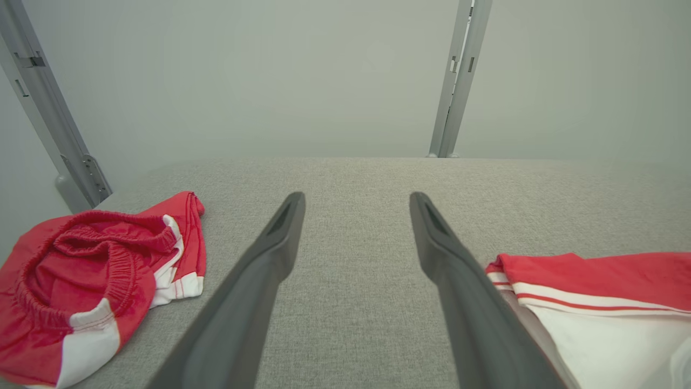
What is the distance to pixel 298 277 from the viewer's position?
0.752 ft

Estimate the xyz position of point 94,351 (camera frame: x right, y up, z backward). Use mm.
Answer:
(-166, -109, -162)

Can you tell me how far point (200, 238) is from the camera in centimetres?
26.3

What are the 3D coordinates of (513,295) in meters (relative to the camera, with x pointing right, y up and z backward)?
(0.133, -0.087, -0.204)

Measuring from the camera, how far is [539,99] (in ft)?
2.269

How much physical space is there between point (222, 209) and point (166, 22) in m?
0.534

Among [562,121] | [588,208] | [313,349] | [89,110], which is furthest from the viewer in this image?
[562,121]

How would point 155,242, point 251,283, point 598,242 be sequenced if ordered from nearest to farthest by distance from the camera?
1. point 251,283
2. point 155,242
3. point 598,242

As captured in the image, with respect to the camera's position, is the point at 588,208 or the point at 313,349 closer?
the point at 313,349

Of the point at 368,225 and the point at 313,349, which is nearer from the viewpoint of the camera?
the point at 313,349

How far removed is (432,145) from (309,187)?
519 mm

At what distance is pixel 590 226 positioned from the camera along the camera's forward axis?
0.960 feet

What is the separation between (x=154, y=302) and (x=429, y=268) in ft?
0.742

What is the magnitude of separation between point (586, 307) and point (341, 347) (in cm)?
18.5

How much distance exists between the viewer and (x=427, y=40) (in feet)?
2.002

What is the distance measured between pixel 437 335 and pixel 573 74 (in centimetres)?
81.1

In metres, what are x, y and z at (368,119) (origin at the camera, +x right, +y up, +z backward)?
(0.062, 0.181, -0.703)

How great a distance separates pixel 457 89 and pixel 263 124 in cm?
51.9

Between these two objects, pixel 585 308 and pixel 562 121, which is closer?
pixel 585 308

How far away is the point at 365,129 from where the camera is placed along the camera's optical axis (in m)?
0.717

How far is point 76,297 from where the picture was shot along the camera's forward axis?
0.182 m

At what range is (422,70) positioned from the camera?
645 mm

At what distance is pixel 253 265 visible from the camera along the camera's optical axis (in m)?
0.072
